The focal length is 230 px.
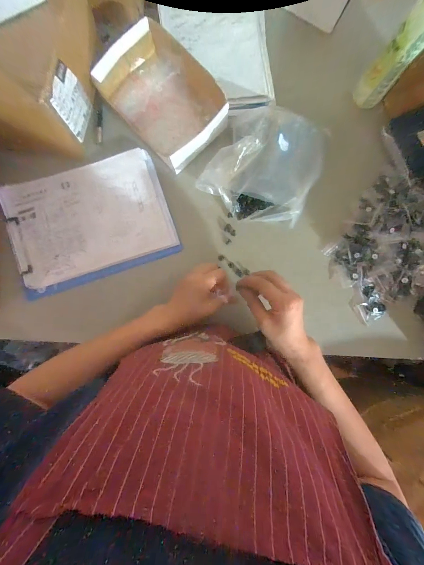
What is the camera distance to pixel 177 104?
0.470 m

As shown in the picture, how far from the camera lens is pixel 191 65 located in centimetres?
44.8

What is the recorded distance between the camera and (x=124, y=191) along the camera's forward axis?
1.575 ft

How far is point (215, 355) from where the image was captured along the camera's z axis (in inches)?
10.72

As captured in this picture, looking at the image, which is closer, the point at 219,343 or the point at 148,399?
the point at 148,399

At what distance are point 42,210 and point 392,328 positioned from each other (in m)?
0.759

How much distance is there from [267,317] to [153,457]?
0.224 metres

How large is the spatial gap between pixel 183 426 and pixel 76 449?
0.079 m

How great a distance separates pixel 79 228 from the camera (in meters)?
0.465

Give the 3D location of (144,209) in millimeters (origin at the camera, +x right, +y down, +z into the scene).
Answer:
(-138, -148, 477)

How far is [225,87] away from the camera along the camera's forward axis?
49.7 centimetres

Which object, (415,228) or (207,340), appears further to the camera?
(415,228)

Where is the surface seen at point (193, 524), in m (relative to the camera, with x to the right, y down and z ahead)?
(-0.012, 0.150, 0.146)

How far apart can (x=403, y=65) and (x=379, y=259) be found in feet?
1.206

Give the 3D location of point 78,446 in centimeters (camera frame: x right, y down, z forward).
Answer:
(-9.8, 12.1, 17.2)

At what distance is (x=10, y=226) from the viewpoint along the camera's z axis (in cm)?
45.0

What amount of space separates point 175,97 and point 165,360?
50.1 cm

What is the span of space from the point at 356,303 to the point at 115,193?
553 mm

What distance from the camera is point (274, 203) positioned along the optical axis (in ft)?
1.533

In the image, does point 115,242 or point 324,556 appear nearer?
point 324,556

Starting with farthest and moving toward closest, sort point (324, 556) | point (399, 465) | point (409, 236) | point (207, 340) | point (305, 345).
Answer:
point (409, 236), point (399, 465), point (305, 345), point (207, 340), point (324, 556)

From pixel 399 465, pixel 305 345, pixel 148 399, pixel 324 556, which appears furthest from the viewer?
pixel 399 465

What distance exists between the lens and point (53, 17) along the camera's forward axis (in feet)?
1.242
